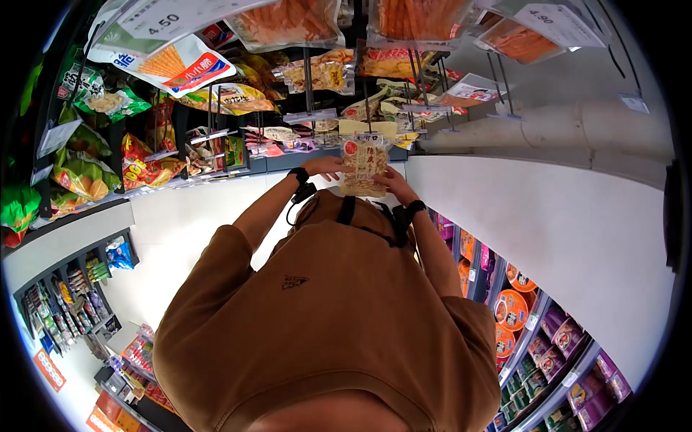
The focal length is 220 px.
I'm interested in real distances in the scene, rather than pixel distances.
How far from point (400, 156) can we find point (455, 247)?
625mm

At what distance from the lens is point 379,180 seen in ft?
2.225

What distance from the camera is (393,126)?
0.622m

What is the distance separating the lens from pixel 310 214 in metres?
0.539

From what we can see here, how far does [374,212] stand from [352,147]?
23.6cm

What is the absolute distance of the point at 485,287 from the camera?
0.903 meters

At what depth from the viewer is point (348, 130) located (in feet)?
2.124

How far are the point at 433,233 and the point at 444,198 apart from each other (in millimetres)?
442

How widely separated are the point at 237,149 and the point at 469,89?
97.5 centimetres

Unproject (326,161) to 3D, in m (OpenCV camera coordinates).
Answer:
(-0.042, -0.146, 0.595)

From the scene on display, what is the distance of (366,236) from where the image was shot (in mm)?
436

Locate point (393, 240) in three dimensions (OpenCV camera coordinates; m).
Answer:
(0.123, 0.061, 0.520)

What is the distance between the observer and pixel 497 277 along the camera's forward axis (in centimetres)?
72.3

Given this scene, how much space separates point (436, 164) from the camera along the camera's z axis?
2.945ft

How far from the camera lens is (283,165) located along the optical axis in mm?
1326

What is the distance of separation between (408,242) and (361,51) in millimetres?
471

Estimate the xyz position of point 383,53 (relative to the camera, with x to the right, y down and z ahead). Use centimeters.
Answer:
(8.7, -34.4, 37.7)
